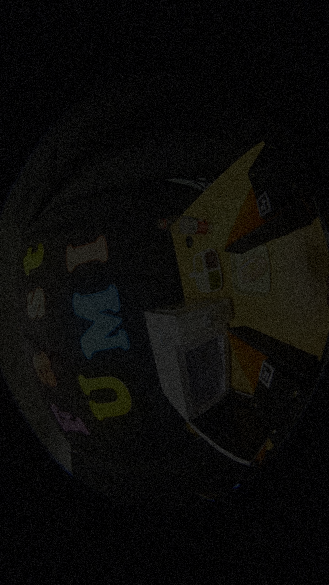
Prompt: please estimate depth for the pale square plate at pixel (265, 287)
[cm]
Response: The pale square plate at pixel (265, 287) sits 31.2 cm from the camera.

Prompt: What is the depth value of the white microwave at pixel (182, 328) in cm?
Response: The z-distance from the camera to the white microwave at pixel (182, 328) is 34.9 cm.

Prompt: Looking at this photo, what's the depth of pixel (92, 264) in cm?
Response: From the look of it, pixel (92, 264) is 65.9 cm from the camera.

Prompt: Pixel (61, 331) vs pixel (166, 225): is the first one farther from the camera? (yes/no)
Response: yes

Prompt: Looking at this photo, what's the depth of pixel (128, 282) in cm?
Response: From the viewpoint of this photo, pixel (128, 282) is 71.5 cm away.

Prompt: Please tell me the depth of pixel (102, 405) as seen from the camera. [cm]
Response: Pixel (102, 405) has a depth from the camera of 54.9 cm.

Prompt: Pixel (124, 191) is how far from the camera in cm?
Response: The camera's distance to pixel (124, 191) comes out to 62.5 cm.

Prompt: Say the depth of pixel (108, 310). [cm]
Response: The camera's distance to pixel (108, 310) comes out to 66.6 cm.

